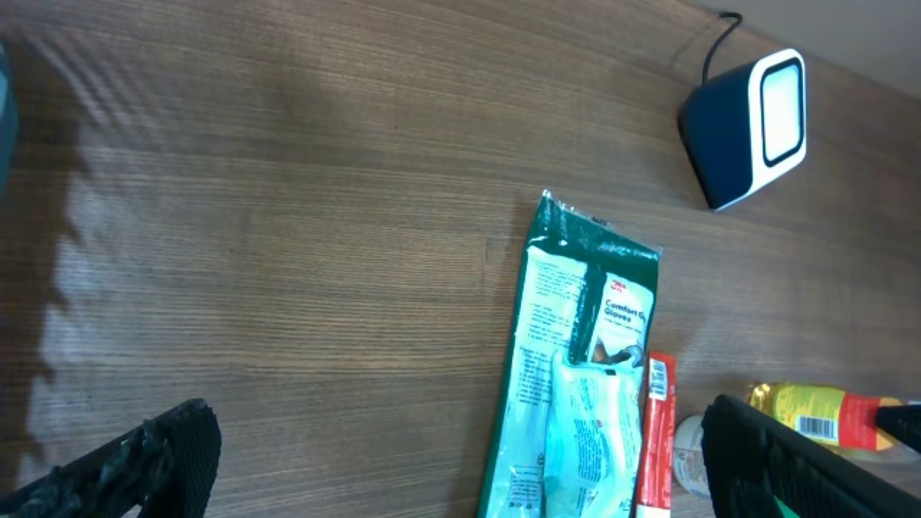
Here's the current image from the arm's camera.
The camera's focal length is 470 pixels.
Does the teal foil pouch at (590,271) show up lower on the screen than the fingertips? No.
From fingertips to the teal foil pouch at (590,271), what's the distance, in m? 0.295 meters away.
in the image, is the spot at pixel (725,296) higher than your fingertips Yes.
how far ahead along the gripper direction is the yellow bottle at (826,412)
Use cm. 22.2 centimeters.
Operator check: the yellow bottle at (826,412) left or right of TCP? right
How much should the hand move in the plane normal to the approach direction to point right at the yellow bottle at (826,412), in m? The sideways and vertical offset from the gripper's axis to the yellow bottle at (826,412) is 0.305 meters to the right and 0.212 meters down.
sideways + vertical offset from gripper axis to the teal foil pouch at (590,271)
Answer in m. Go 0.101 meters to the right and 0.099 meters down.
